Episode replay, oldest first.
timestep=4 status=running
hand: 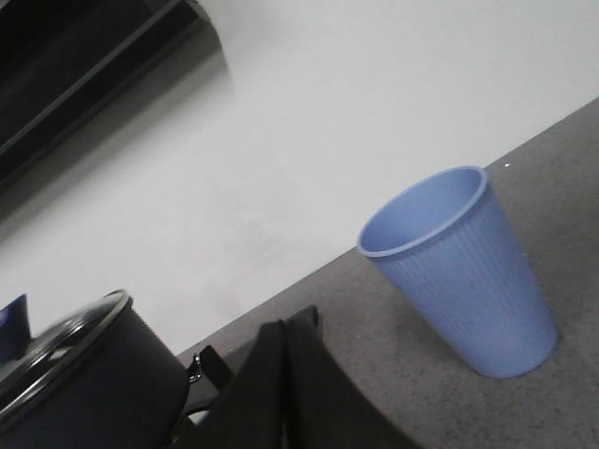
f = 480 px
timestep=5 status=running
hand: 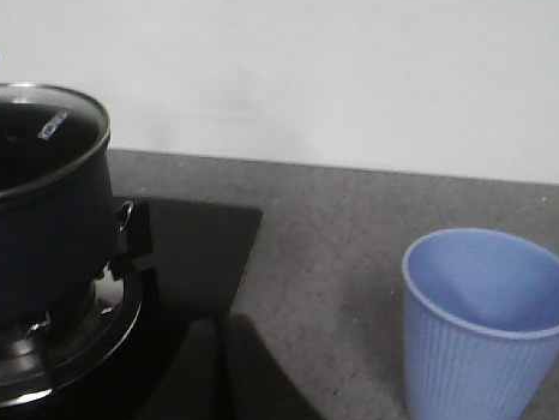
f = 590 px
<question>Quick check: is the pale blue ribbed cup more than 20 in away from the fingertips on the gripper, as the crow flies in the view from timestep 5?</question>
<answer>nope</answer>
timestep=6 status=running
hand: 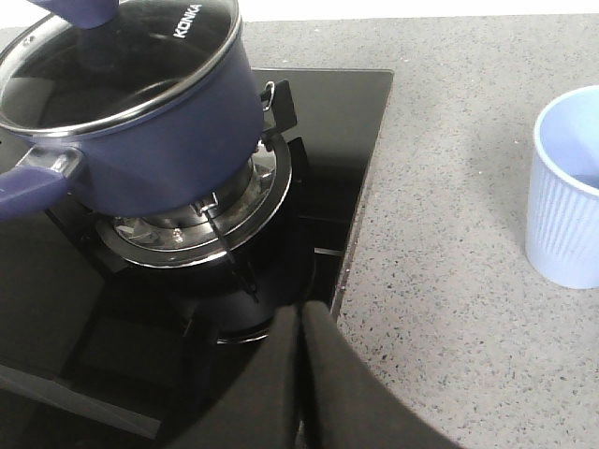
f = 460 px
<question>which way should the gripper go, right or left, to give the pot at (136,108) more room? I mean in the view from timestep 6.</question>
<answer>right</answer>
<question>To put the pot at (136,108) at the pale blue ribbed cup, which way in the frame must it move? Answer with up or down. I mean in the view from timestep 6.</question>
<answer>down</answer>
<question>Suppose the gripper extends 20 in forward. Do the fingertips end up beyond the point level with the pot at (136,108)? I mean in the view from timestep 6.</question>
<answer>yep</answer>
